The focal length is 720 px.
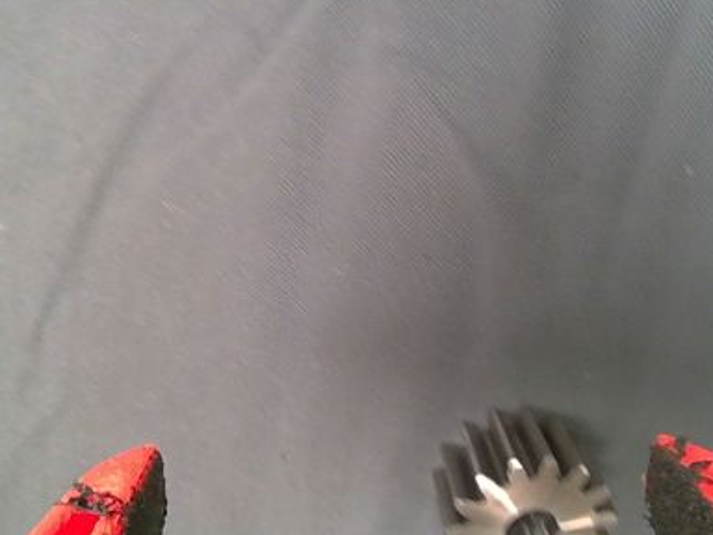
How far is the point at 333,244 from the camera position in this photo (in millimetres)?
199

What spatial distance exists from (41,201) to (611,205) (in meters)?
0.157

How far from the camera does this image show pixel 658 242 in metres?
0.204

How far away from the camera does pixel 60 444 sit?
209 millimetres

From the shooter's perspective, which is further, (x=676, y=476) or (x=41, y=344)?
(x=41, y=344)

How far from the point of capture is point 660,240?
0.204 m

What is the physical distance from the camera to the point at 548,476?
8.01 inches

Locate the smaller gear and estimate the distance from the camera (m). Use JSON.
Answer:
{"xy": [524, 500], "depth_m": 0.205}

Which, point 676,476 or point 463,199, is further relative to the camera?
point 463,199

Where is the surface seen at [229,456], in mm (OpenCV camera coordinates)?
(-39, 58, 217)

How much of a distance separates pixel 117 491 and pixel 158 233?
0.411 ft

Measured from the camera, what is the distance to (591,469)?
8.82 inches

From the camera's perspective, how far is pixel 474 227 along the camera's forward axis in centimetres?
19.9

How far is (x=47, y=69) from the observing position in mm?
183

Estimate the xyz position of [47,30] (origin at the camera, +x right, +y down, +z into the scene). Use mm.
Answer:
(-79, -60, 181)

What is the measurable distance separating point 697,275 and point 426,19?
10.8 centimetres

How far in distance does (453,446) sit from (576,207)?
0.268 ft

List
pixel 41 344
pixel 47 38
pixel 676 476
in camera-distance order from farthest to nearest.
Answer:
pixel 41 344
pixel 47 38
pixel 676 476
